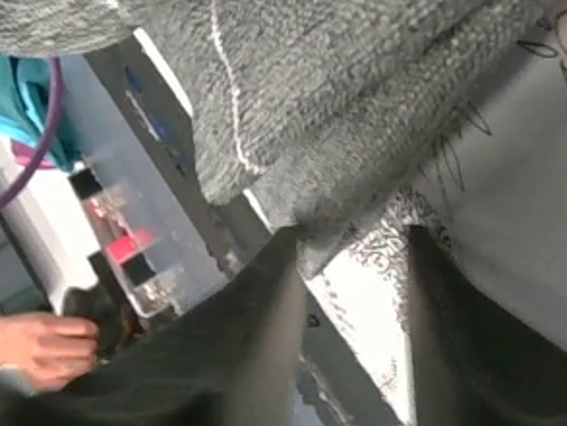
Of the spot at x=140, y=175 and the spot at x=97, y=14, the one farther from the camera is the spot at x=140, y=175.
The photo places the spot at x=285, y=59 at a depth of 99 millimeters.
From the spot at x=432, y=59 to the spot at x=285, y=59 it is 20 millimeters.
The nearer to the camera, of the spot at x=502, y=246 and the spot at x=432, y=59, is the spot at x=432, y=59.
